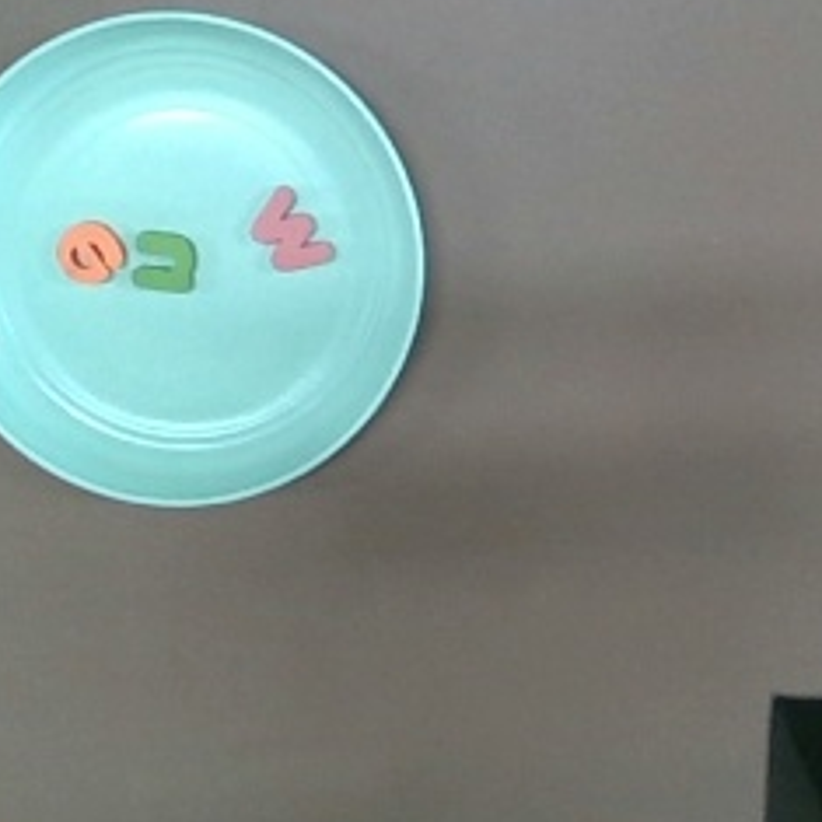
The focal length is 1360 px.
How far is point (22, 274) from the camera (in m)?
0.552
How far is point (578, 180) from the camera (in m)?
0.553
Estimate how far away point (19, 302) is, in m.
0.552
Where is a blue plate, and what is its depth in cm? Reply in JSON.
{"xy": [169, 208], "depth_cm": 55.1}
